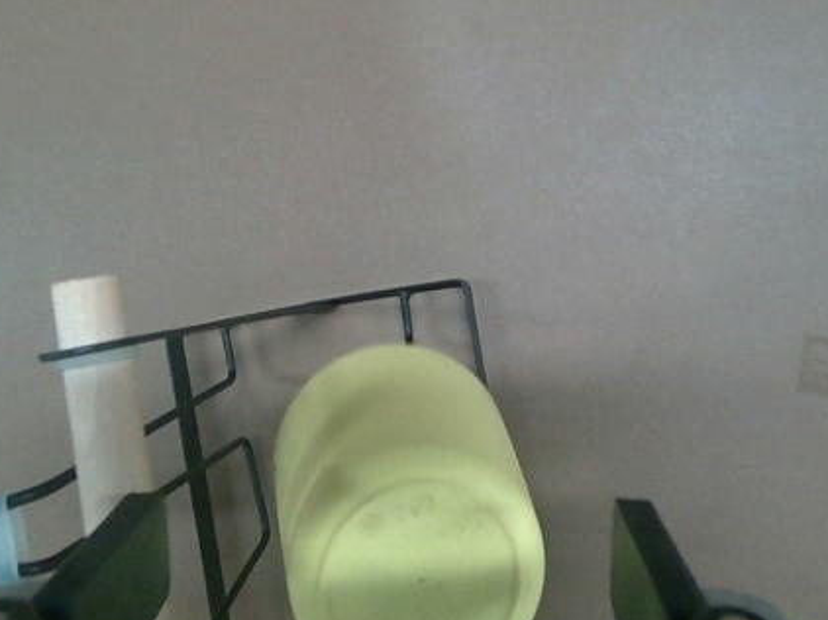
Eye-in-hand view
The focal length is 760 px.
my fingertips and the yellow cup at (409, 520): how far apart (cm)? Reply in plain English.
The distance separating the yellow cup at (409, 520) from the fingertips is 0.4 cm.
